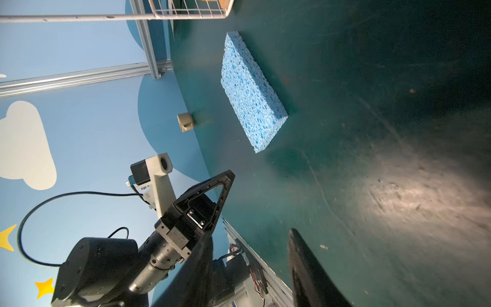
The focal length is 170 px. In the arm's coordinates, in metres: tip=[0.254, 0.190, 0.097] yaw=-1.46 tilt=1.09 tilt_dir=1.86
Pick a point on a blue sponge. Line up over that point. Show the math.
Blue sponge: pixel (258, 107)
Going straight down, the gripper lands at: (348, 177)
Offset right in the picture ≈ -0.101 m
Offset up in the picture ≈ 0.014 m
Picture right, in the arm's axes = (cos(yaw), sin(yaw)) = (cos(-1.46), sin(-1.46)) = (0.111, -0.994)
Picture up, in the arm's axes = (-sin(yaw), cos(yaw)) = (0.994, 0.111)
Move = offset right × picture right + offset up × picture up = -0.101 × (0.111, -0.994) + 0.014 × (0.994, 0.111) = (0.003, 0.102) m
New position = tip + move = (0.254, 0.190) + (0.003, 0.102) = (0.257, 0.292) m
Length of the move = √(0.003² + 0.102²) = 0.102 m
Already lined up (within 0.02 m)? 0.102 ≥ 0.02, so no
